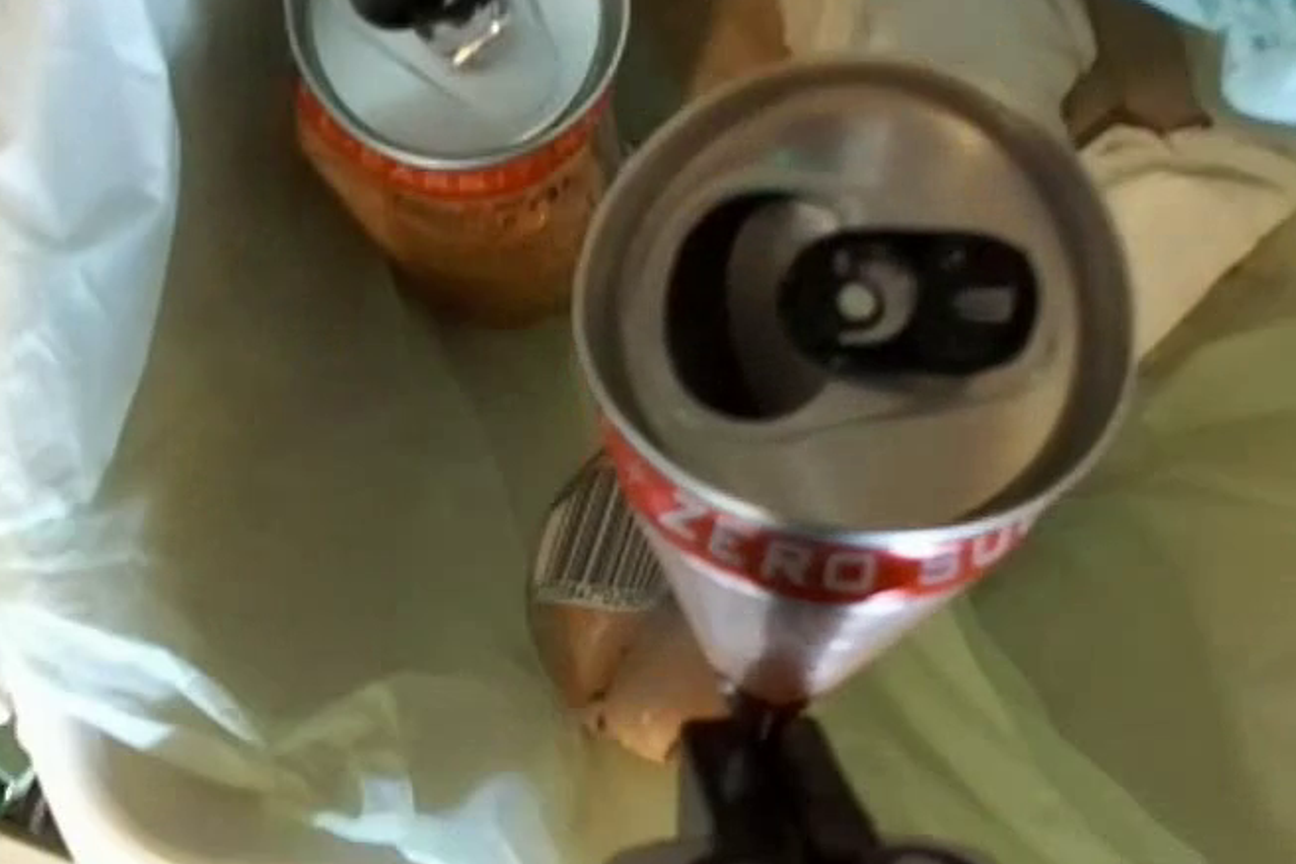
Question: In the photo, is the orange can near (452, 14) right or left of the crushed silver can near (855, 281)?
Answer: left

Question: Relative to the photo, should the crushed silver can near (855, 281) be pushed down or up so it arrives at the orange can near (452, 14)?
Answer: up

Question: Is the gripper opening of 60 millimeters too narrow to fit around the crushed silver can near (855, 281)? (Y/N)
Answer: N

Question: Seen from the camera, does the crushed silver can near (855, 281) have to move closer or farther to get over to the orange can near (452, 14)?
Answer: farther

